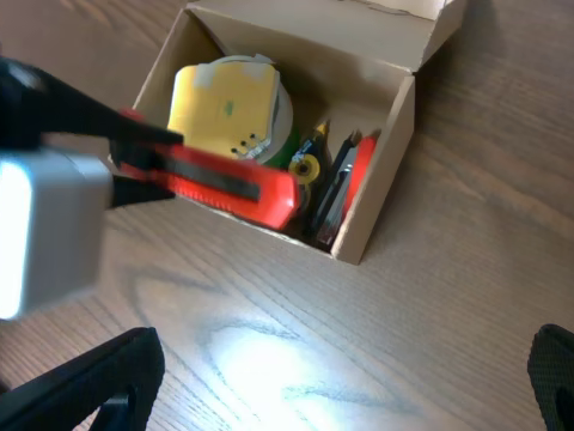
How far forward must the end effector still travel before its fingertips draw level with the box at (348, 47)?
22.2 cm.
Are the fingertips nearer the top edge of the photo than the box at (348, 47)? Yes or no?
No.
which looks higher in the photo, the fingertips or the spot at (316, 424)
The fingertips.
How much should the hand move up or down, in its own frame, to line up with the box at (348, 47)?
6.5 cm up.
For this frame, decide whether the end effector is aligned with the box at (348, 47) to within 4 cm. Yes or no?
No.
